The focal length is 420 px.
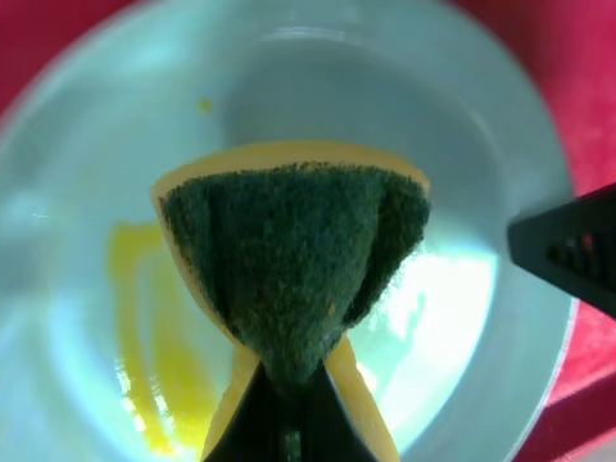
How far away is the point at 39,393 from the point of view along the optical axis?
0.376 ft

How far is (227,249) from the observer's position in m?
0.079

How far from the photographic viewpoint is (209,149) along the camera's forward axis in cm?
11.8

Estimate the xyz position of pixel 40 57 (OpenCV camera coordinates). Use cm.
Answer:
(-6.6, -4.3, 9.9)

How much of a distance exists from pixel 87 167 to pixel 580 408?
0.730 ft

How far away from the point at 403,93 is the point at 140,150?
82mm

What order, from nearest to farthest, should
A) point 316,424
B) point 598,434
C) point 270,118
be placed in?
point 316,424 < point 270,118 < point 598,434

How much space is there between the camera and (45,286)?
0.363 feet

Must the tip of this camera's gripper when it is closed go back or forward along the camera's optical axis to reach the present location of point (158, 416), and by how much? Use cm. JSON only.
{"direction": "forward", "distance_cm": 3.2}

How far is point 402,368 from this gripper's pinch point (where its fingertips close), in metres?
0.074

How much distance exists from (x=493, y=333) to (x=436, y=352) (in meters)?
0.025

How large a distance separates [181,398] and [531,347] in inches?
5.35

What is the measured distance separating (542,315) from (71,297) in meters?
0.170

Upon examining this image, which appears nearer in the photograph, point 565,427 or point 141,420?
point 141,420

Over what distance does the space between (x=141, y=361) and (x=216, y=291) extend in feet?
0.193

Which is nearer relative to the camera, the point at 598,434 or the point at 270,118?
the point at 270,118

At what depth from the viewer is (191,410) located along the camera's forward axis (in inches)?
5.12

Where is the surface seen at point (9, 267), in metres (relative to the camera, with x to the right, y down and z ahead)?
(-0.079, 0.010, 0.106)

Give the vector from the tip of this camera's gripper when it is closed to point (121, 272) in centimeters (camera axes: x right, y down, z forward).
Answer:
(-4.9, -2.2, 2.1)

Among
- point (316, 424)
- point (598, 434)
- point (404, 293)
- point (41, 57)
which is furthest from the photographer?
point (598, 434)

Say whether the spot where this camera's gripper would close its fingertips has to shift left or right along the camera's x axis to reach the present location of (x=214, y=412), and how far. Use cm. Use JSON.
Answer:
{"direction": "left", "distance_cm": 2.6}

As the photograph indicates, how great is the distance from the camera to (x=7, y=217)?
0.104 meters

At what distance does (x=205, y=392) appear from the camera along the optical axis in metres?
0.130

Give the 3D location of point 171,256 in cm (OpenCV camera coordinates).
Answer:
(-3.9, 0.7, 11.9)

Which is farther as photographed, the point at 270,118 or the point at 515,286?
the point at 515,286

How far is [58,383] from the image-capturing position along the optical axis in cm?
11.6

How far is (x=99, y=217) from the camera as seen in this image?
0.112m
